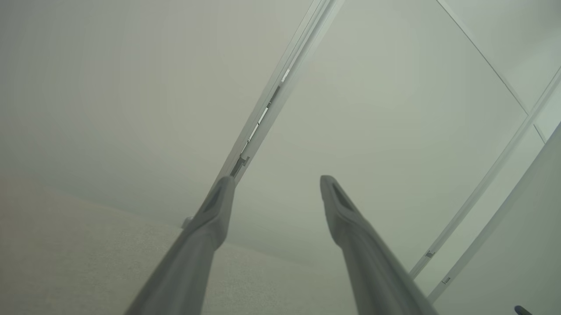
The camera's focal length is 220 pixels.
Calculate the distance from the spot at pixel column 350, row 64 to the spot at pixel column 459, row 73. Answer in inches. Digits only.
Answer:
16.3
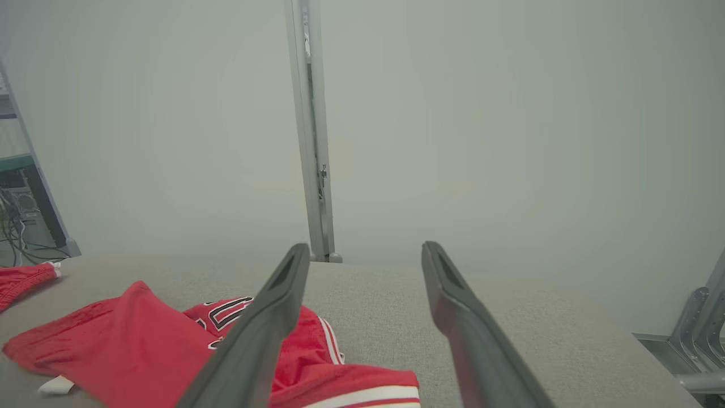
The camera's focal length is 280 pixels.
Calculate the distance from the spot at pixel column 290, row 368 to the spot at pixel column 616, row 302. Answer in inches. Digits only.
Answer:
31.8
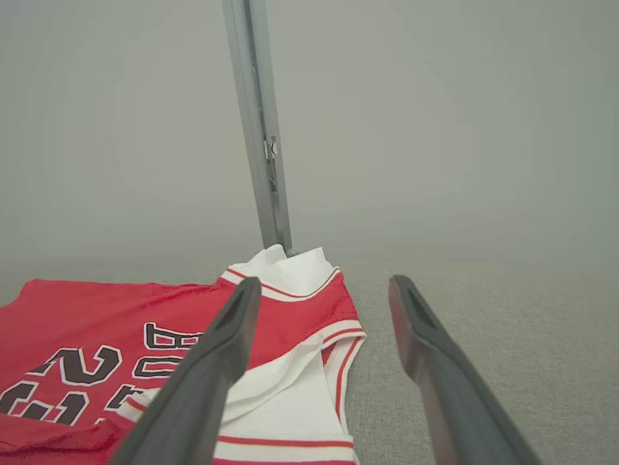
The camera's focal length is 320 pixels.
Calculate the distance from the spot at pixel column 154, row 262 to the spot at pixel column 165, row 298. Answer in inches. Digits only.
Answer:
5.6
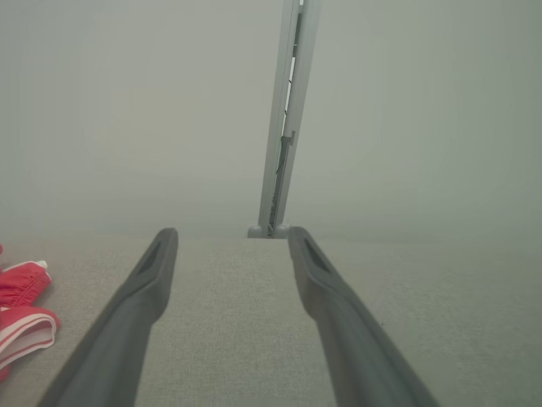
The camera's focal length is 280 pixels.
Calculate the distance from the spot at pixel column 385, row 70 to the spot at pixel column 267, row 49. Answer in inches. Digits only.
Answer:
10.2
